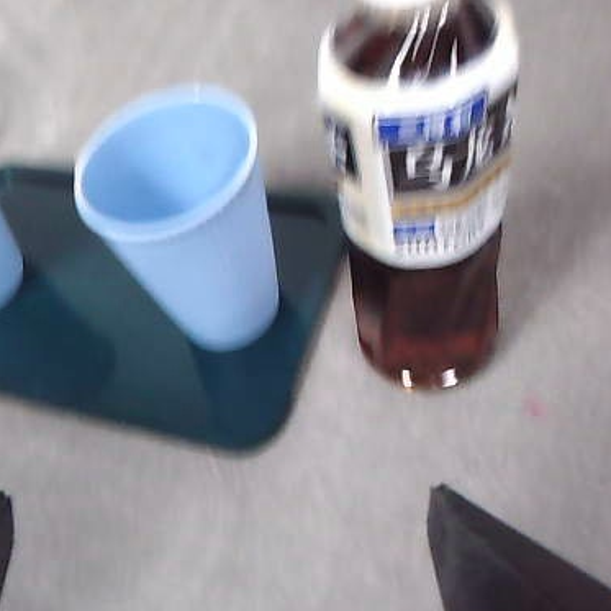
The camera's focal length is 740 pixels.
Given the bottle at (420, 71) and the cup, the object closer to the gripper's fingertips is the bottle.
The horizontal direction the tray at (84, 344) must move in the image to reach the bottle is right.
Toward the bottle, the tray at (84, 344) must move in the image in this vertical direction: up.
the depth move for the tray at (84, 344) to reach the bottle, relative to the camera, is closer
